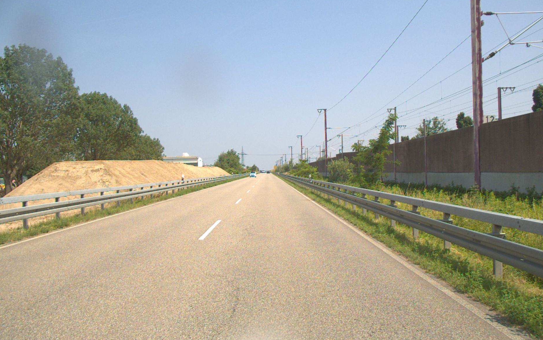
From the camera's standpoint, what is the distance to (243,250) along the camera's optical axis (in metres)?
9.16

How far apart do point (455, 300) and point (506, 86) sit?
76461mm

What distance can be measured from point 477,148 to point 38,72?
3108cm

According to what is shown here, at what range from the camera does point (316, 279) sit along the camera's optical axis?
6.68 meters

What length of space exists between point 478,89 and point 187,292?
20631mm

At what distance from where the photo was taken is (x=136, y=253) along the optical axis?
29.0ft

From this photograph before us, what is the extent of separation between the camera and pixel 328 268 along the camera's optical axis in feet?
24.4

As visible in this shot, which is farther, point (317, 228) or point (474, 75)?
point (474, 75)

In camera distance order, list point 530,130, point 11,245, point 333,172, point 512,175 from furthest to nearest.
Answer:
point 333,172 > point 512,175 > point 530,130 > point 11,245

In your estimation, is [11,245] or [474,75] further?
[474,75]

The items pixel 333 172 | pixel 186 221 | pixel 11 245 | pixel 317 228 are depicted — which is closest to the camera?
pixel 11 245

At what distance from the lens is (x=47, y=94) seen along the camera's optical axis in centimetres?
4028

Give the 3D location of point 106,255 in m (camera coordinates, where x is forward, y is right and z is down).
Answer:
(8.56, -2.98, 1.48)

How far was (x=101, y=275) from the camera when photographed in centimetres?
697

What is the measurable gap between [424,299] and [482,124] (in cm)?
1888

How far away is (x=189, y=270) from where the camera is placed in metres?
7.33

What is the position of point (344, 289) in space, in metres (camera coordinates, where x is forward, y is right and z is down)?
(6.16, 0.96, 1.50)

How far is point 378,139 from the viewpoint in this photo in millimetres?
29544

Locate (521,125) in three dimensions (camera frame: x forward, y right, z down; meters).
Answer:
(18.86, 10.10, -1.70)

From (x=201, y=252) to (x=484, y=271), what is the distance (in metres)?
4.88

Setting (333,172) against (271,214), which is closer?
(271,214)

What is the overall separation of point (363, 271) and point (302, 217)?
28.3 ft

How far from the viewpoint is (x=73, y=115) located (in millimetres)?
42156
